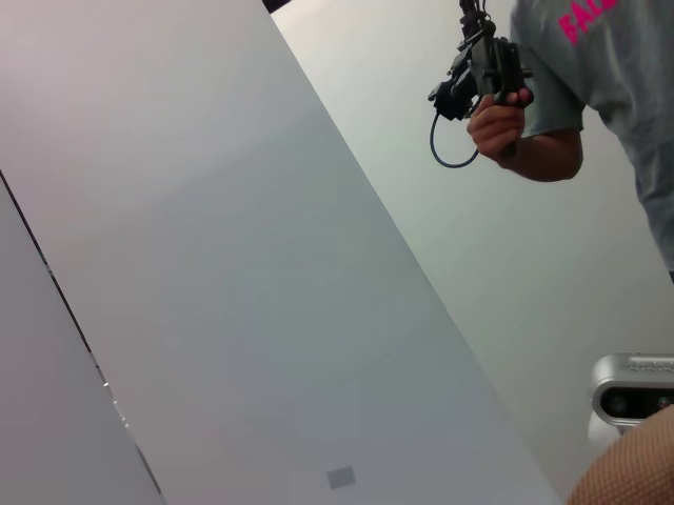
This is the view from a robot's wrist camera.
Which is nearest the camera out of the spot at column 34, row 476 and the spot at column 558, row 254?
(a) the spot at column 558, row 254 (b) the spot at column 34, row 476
b
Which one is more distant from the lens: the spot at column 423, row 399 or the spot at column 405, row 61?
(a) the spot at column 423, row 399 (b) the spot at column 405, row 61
b
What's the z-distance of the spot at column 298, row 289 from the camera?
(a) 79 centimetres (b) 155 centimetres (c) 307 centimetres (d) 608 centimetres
a
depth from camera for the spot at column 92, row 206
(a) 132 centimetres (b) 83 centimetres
b
